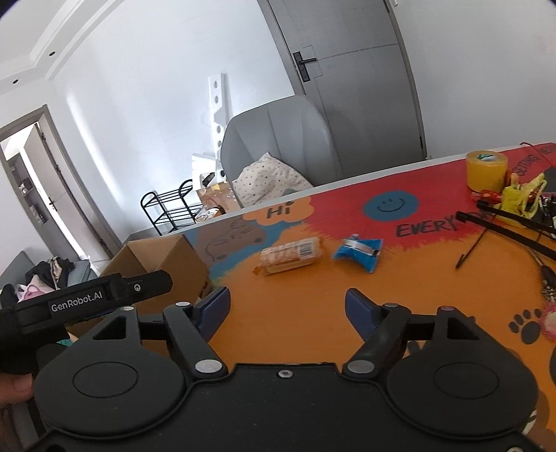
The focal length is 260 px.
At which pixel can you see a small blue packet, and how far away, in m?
[358,251], 0.311 m

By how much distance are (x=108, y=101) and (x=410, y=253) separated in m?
2.694

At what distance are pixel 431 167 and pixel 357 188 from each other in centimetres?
16.6

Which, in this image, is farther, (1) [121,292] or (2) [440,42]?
(2) [440,42]

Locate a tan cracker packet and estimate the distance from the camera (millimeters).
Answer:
(290, 256), 355 millimeters

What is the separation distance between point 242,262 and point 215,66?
1.807 meters

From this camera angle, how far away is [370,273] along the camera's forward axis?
0.307 meters

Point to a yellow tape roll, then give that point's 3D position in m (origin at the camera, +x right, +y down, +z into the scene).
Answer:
[487, 169], at (0.315, -0.094, 0.307)

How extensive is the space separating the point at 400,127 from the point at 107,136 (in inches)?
105.60

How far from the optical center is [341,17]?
1.314m

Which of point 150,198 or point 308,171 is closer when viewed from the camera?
point 308,171

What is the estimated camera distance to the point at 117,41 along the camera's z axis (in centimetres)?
147.1

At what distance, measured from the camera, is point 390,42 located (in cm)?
136.4

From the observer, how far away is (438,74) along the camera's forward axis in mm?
1058

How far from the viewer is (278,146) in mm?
1066

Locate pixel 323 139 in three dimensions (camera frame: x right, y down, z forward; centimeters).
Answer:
(14.1, -33.9, 92.9)

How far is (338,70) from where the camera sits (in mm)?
1561

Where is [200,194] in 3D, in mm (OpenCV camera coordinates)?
(-656, -268, 1925)

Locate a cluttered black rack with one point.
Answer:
[509,231]

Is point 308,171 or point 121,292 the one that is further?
point 308,171

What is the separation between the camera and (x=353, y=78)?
62.16 inches
